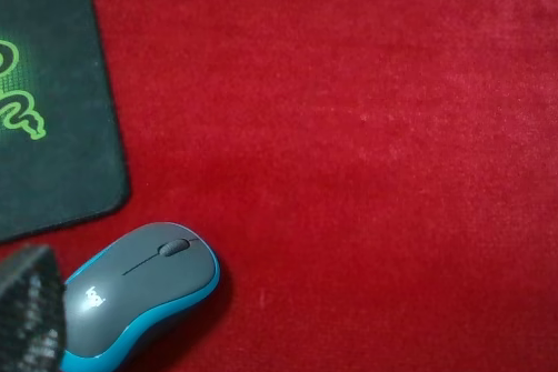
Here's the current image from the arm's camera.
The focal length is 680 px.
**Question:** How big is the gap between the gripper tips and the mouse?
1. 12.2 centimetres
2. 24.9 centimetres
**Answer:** 2

